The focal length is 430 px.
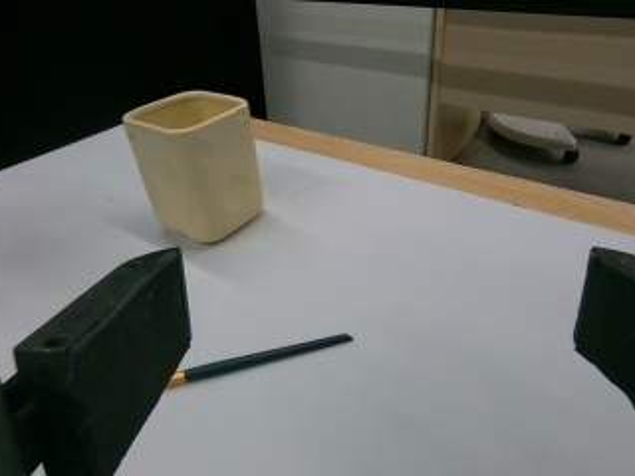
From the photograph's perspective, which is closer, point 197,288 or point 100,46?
point 197,288

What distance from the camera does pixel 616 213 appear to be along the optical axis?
41.3 cm

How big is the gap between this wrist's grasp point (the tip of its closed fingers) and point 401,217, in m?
0.299

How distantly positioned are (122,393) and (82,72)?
125.5 centimetres

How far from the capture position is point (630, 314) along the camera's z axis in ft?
0.246

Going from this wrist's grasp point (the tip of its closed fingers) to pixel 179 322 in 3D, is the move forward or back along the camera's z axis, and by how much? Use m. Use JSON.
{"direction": "back", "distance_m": 0.023}

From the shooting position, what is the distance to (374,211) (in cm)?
41.5

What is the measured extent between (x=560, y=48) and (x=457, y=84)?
0.326 metres

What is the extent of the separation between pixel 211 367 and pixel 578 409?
0.708ft

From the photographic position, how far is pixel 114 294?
2.91 inches

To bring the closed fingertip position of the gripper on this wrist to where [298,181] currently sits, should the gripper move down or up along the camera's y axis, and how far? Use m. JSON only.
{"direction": "up", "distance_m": 0.068}

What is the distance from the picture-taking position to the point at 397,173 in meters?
0.512

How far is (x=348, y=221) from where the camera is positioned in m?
0.403

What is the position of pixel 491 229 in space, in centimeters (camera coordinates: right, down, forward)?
(15.5, -0.8, 37.6)

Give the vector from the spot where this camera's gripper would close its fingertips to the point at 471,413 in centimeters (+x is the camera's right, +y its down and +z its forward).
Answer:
(7.1, 9.2, 12.4)

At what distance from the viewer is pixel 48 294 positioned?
1.143ft

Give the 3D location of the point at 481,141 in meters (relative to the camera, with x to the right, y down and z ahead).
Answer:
(0.748, -0.439, 1.924)

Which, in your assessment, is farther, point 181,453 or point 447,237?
point 447,237

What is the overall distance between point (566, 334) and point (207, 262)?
27.6 cm

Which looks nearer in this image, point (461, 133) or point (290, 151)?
point (290, 151)

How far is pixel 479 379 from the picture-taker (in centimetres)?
25.3

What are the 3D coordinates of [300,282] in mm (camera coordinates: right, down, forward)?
(-13, 35, 338)

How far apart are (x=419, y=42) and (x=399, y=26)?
0.272ft

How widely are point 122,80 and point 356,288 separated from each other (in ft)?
3.724

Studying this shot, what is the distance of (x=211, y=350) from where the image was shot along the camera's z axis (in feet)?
0.951

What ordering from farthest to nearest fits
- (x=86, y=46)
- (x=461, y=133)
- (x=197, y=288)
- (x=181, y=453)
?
(x=461, y=133) > (x=86, y=46) > (x=197, y=288) > (x=181, y=453)

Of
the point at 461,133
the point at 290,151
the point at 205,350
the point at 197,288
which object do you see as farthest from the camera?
the point at 461,133
